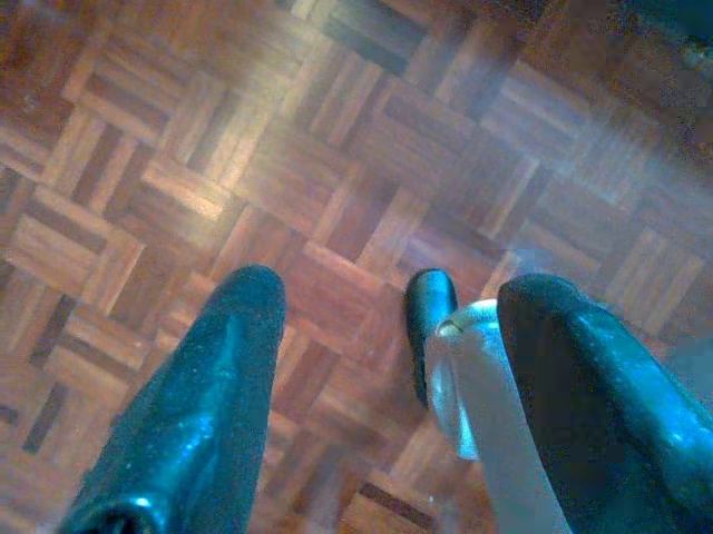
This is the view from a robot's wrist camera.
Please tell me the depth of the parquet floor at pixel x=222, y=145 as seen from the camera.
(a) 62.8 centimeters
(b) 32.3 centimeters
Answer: (a) 62.8 centimeters
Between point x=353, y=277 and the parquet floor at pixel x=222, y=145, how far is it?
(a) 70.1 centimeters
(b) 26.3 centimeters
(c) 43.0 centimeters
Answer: (b) 26.3 centimeters
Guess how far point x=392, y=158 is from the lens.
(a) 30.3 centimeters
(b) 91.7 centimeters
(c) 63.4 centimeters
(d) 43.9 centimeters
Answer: (c) 63.4 centimeters
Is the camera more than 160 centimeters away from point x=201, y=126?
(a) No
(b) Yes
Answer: (a) No
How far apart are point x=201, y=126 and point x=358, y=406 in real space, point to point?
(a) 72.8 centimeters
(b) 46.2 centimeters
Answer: (b) 46.2 centimeters
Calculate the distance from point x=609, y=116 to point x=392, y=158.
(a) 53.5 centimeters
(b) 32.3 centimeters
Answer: (b) 32.3 centimeters
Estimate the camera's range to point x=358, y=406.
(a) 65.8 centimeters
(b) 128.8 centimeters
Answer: (a) 65.8 centimeters
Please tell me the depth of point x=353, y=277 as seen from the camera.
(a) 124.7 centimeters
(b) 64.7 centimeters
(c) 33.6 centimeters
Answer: (b) 64.7 centimeters
